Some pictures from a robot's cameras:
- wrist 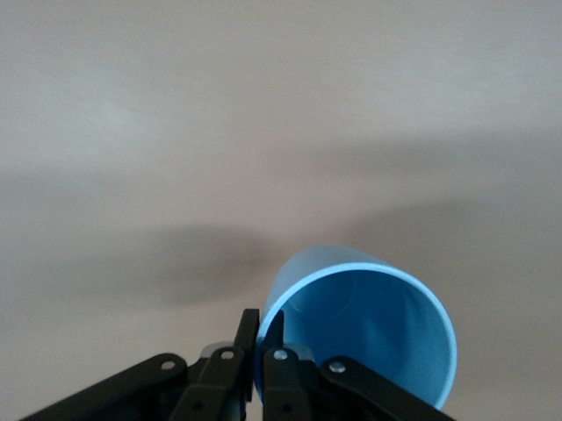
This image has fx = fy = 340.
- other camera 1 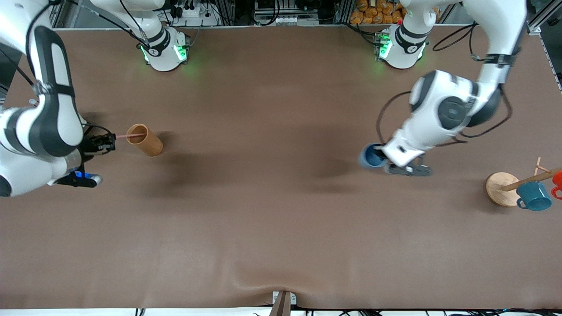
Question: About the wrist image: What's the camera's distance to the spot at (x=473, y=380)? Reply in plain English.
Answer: From where the picture was taken, the spot at (x=473, y=380) is about 374 mm away.

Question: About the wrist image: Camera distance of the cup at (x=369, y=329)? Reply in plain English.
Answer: The cup at (x=369, y=329) is at a depth of 203 mm.

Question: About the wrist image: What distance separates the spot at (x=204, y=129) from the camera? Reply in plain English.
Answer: The spot at (x=204, y=129) lies at roughly 293 mm from the camera.

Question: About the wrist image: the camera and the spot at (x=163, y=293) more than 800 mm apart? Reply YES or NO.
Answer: NO

